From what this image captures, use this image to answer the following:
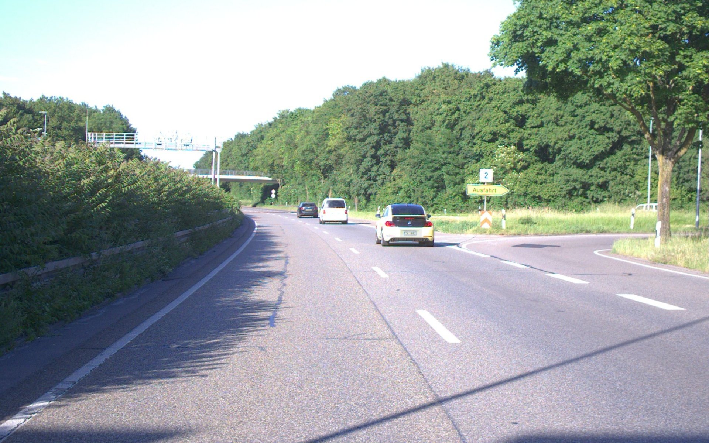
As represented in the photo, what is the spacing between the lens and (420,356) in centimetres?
1279

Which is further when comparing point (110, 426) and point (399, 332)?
point (399, 332)

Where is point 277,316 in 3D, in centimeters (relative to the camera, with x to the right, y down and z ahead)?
(-100, 134, 1709)

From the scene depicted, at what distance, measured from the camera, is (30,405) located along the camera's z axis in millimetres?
9564

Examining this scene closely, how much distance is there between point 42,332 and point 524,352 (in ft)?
17.1

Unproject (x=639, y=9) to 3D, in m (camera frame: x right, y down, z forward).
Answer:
(9.72, -7.00, 42.87)

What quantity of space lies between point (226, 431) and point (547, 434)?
7.14ft

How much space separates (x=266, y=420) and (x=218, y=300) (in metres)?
11.0

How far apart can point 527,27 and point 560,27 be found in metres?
1.13

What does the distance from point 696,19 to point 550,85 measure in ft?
24.8

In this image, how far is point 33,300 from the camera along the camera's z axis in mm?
13650

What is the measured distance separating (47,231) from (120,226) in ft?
24.9

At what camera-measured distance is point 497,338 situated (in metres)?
14.6

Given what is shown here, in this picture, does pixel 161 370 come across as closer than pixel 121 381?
No

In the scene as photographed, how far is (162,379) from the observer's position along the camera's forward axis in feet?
36.2

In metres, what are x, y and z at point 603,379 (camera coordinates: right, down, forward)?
(2.23, 1.43, 11.22)

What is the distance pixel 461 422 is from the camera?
9095 millimetres

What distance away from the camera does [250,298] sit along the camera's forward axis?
66.1ft

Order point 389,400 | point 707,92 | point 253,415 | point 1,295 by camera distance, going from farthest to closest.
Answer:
point 707,92
point 1,295
point 389,400
point 253,415

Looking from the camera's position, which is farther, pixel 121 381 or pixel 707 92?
pixel 707 92

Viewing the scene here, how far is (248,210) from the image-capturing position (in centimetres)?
6203

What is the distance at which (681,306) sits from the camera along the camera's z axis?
64.3 ft

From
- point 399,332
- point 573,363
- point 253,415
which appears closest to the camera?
point 253,415
